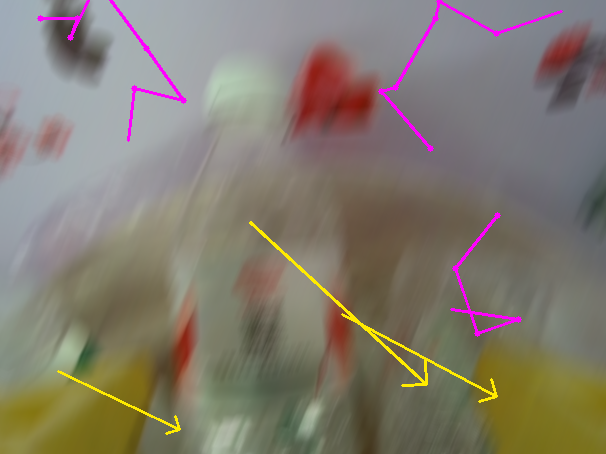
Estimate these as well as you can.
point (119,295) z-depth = 17.1 cm
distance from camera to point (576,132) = 32.8 cm
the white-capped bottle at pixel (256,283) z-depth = 11.7 cm
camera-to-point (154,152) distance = 30.0 cm
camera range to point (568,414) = 6.2 cm
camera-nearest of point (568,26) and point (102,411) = Point (102,411)
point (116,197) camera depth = 16.3 cm
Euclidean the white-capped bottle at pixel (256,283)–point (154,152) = 22.7 cm
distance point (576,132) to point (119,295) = 38.4 cm
